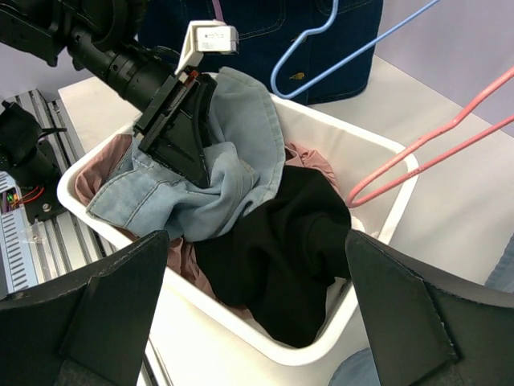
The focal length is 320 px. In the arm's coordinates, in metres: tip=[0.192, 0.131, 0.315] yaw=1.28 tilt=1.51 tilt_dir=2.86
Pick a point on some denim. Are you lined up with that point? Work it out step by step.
Denim: at (233, 173)
Going straight down, the gripper lands at: (266, 358)
Error right in the image ≈ -0.032 m
Error up in the image ≈ 0.148 m
Image right, in the arm's axes = (cos(yaw), sin(yaw)) = (cos(1.28), sin(1.28)) = (0.287, 0.958)
Image up, in the arm's axes = (-sin(yaw), cos(yaw)) = (-0.958, 0.287)
Move = error right * image right + error up * image up = -0.032 * (0.287, 0.958) + 0.148 * (-0.958, 0.287) = (-0.151, 0.012) m
New position = tip + move = (0.192, 0.131) + (-0.151, 0.012) = (0.041, 0.143) m
Distance to move = sqrt((-0.151)^2 + 0.012^2) = 0.151 m
Lined up (within 0.02 m)? 0.151 >= 0.02, so no
